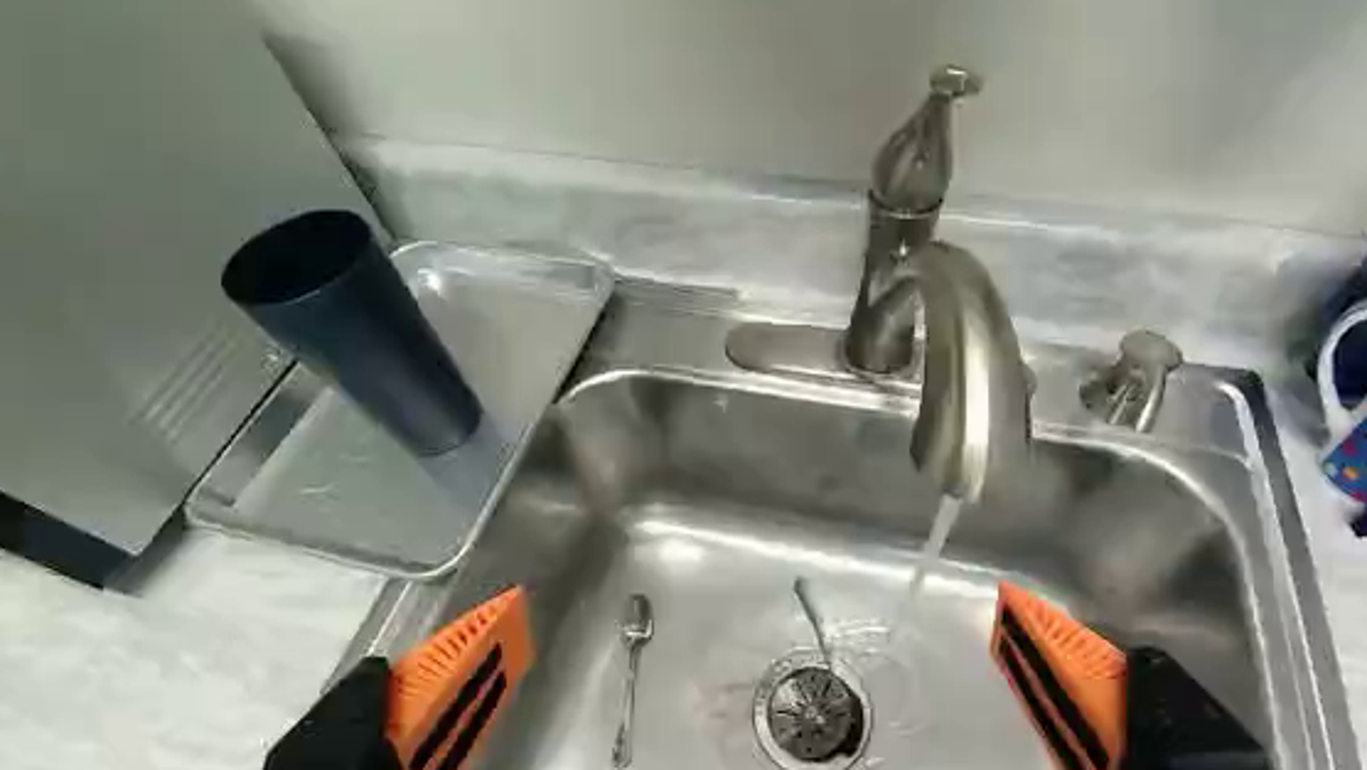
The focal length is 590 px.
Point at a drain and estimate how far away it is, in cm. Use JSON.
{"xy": [812, 707], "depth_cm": 55.9}
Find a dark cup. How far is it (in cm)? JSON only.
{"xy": [357, 338], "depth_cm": 36.3}
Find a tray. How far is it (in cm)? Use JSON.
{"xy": [308, 478], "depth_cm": 46.0}
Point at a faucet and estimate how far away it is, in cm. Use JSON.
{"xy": [969, 431], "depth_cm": 23.8}
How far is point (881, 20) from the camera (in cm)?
38.7
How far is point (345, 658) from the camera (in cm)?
39.8
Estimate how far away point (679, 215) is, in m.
0.521
